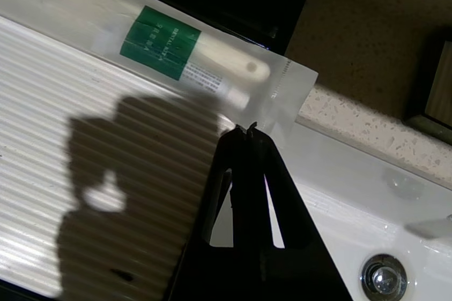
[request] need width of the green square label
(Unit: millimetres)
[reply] The true width of the green square label is 30 millimetres.
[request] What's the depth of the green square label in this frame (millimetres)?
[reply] From where the picture was taken, the green square label is about 164 millimetres away.
